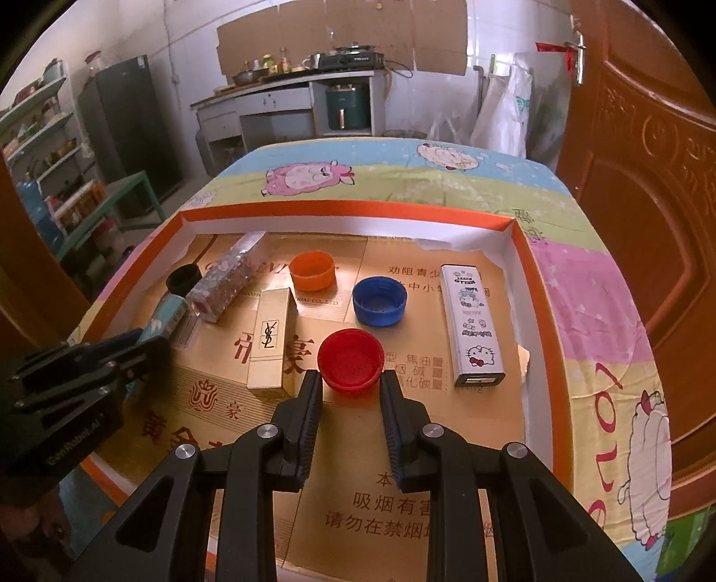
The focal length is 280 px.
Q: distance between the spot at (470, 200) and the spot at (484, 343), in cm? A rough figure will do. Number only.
19
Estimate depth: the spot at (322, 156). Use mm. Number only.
358
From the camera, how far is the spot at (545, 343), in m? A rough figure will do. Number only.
0.12
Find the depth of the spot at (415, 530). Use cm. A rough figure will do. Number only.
9
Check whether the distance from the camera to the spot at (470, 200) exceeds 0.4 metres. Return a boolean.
false
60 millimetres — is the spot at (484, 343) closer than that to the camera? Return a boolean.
false
